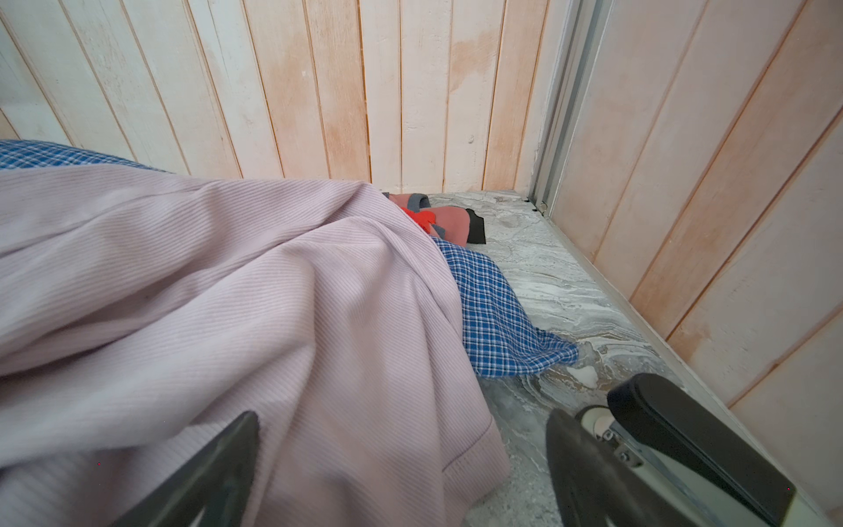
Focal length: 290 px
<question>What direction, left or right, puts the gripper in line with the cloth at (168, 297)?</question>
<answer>left</answer>
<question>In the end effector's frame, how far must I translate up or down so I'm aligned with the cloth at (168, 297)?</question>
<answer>up: 22 mm</answer>
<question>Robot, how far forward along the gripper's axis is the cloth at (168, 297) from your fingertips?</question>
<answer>roughly 37 mm</answer>
